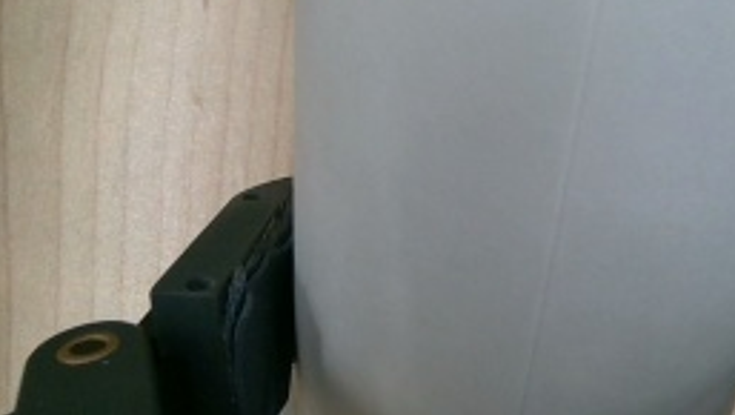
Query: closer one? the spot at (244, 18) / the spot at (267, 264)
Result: spot at (267, 264)
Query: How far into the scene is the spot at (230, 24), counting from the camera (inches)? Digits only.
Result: 6.2
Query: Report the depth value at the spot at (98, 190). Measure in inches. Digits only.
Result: 5.9
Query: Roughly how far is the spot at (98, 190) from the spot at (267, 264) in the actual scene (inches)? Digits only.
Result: 3.8
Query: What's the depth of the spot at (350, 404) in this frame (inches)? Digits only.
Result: 2.5
